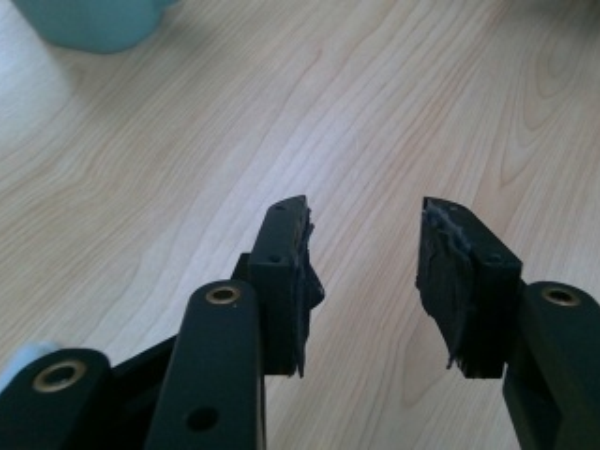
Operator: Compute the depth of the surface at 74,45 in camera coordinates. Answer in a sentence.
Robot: Seen from the camera, the surface at 74,45 lies at a depth of 219 mm.
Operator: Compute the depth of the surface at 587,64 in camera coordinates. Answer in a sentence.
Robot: Seen from the camera, the surface at 587,64 lies at a depth of 258 mm.
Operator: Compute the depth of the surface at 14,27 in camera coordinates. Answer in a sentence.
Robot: Seen from the camera, the surface at 14,27 lies at a depth of 225 mm.
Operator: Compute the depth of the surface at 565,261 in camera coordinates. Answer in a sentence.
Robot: Seen from the camera, the surface at 565,261 lies at a depth of 199 mm.
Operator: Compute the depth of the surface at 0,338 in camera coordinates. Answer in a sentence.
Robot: Seen from the camera, the surface at 0,338 lies at a depth of 165 mm.
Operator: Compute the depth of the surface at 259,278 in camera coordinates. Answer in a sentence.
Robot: Seen from the camera, the surface at 259,278 lies at a depth of 78 mm.
